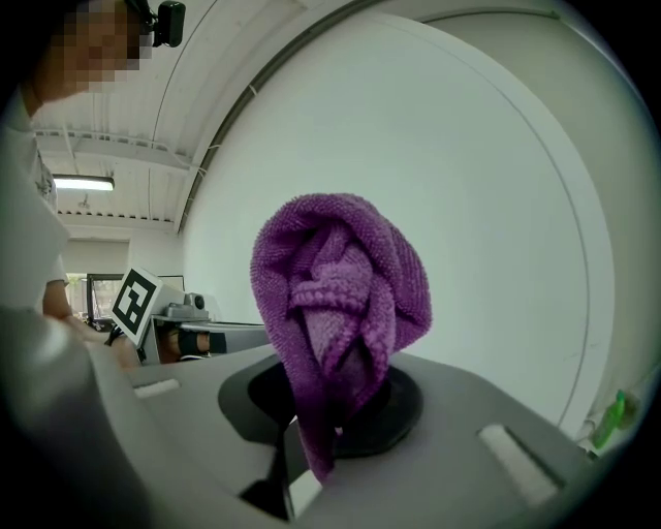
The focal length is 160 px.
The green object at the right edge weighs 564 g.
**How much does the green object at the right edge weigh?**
564 g

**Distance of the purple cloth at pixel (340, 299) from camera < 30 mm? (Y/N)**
N

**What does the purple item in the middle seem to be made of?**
Soft, fluffy towel-like fabric

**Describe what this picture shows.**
A bunched-up purple cloth is in front of a white wall at the end of a grey gripper, with a person on the left and a black-and-white square marker behind.

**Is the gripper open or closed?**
It looks closed on the purple item.

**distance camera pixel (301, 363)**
62 mm.

